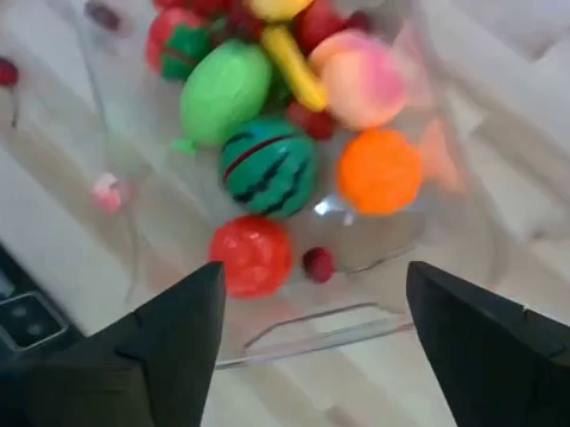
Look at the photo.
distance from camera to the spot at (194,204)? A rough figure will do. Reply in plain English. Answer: 290 mm.
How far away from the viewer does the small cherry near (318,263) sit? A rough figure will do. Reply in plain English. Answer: Depth: 247 mm.
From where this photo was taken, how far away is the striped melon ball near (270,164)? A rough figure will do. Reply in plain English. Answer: The striped melon ball near (270,164) sits about 209 mm away.
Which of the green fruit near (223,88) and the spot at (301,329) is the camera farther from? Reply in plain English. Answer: The spot at (301,329) is further away.
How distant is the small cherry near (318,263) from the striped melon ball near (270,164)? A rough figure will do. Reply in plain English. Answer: Somewhere around 76 mm.
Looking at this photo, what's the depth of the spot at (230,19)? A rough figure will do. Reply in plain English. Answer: Roughly 239 mm.
